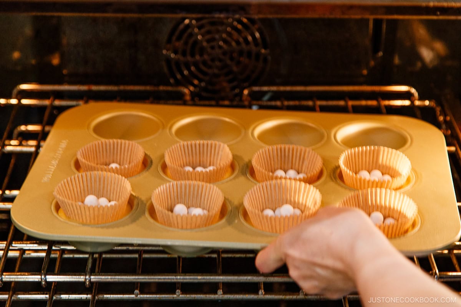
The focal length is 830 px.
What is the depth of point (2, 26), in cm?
87.2
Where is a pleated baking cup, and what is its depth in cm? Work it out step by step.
Pixel: (279, 198)
Opposite edges: (245, 208), (320, 196)
Apparent span = √((320 − 245)² + (208 − 196)²) = 76 px
True span ≈ 6.8 cm
Distance = focal length × true span / apparent span = 830 × 6.8 / 76 = 74.3 cm
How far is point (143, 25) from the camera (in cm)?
88.3
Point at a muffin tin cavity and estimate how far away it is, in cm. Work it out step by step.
Pixel: (126, 215)
Opposite edges: (55, 215), (135, 210)
Apparent span = √((135 − 55)² + (215 − 210)²) = 80 px
True span ≈ 7.0 cm
Distance = focal length × true span / apparent span = 830 × 7.0 / 80 = 72.6 cm
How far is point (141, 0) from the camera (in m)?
0.737
